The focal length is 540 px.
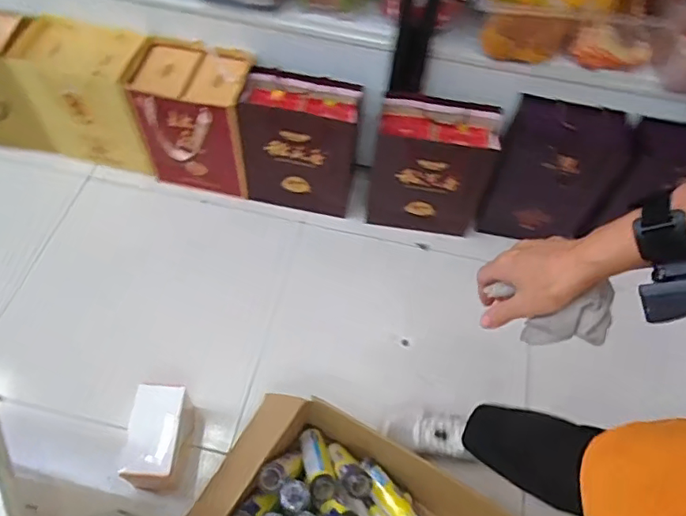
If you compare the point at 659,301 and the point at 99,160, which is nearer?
the point at 659,301

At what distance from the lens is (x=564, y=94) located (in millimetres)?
1172

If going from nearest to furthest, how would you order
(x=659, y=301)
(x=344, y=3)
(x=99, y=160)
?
(x=659, y=301)
(x=344, y=3)
(x=99, y=160)

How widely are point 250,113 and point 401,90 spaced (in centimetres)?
34.4

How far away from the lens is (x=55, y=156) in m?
1.47

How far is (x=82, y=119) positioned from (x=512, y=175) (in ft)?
3.41

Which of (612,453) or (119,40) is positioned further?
(119,40)

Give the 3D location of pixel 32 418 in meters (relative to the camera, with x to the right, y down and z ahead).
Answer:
(-0.624, 0.322, 1.085)

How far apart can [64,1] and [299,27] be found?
62.9cm

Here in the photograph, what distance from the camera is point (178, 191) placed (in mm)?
1453

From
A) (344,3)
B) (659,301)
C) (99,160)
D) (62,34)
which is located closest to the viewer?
(659,301)

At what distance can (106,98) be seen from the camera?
4.378 feet

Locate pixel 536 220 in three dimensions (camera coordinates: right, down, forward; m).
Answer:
(0.474, -0.092, 1.323)

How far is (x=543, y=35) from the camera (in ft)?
3.48

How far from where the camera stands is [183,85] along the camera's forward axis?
1209mm

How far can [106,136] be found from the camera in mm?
1375

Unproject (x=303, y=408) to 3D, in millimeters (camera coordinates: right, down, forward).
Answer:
(-71, 271, 972)

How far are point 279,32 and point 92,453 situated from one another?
97.3cm

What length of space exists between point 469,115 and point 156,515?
1055 millimetres

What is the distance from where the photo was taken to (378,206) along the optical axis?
4.525 feet

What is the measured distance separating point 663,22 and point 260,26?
80.7 cm

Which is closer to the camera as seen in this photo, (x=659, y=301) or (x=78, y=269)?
(x=659, y=301)

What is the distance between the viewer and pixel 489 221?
1371mm
